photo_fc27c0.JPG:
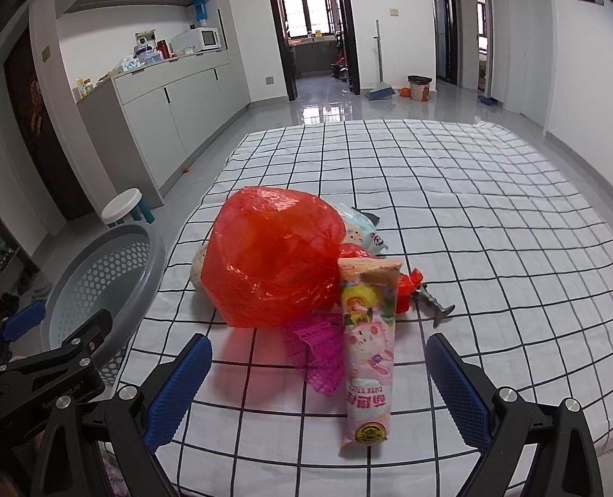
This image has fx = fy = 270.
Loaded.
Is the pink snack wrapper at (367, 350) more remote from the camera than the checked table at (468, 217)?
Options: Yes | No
No

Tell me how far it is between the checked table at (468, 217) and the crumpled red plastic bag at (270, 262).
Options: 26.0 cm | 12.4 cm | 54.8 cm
26.0 cm

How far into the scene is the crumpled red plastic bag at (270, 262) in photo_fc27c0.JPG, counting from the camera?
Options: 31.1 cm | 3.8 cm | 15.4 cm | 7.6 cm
15.4 cm

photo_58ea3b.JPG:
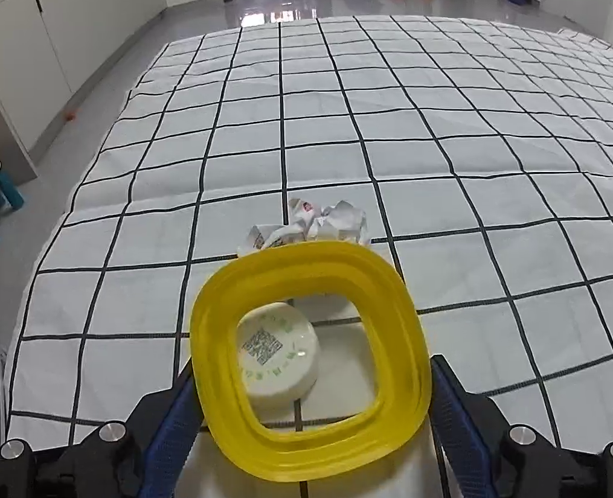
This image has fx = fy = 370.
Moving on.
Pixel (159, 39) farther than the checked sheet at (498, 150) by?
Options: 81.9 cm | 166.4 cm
166.4 cm

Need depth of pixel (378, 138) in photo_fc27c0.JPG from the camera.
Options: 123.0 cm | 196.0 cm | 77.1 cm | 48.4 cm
48.4 cm

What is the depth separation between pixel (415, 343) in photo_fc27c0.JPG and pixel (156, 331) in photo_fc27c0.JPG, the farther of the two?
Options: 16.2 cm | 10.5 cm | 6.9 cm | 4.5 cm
4.5 cm

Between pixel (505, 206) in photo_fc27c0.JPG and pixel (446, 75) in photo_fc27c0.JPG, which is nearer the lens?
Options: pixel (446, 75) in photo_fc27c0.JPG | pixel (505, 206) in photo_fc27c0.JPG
pixel (505, 206) in photo_fc27c0.JPG

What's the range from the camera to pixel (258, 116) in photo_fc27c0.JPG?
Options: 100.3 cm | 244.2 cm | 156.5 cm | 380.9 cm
244.2 cm

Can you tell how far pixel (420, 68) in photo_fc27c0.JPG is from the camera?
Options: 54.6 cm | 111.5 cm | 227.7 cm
227.7 cm

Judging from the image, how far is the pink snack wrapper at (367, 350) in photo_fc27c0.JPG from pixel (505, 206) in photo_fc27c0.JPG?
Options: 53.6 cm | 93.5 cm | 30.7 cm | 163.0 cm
30.7 cm

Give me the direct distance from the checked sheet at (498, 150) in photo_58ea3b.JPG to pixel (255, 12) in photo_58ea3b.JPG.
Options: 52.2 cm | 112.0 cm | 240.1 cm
240.1 cm

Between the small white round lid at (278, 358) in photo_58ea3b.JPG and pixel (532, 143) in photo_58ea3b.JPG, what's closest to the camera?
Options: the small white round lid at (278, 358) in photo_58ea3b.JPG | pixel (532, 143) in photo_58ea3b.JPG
the small white round lid at (278, 358) in photo_58ea3b.JPG

